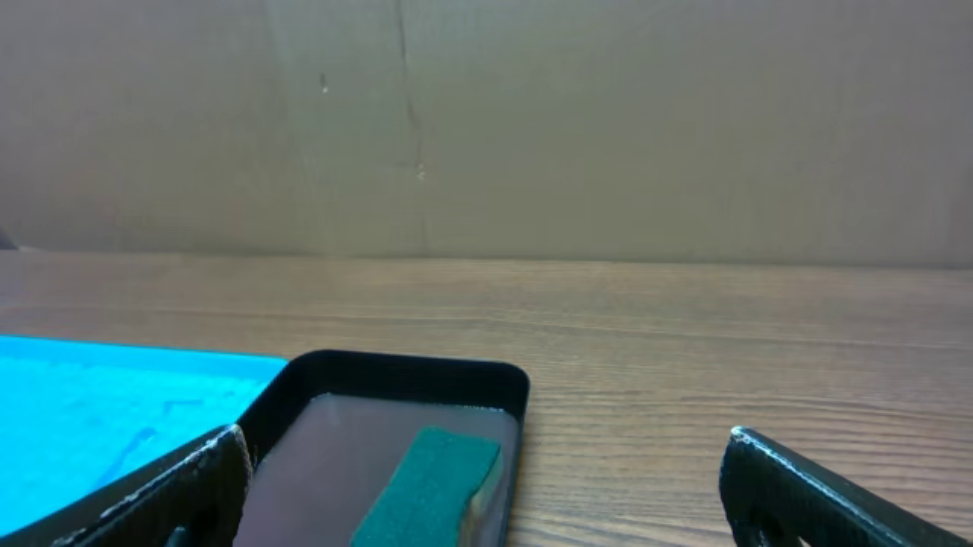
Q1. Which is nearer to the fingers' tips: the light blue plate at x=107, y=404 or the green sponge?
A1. The green sponge

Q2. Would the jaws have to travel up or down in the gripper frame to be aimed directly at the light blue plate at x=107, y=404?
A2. Down

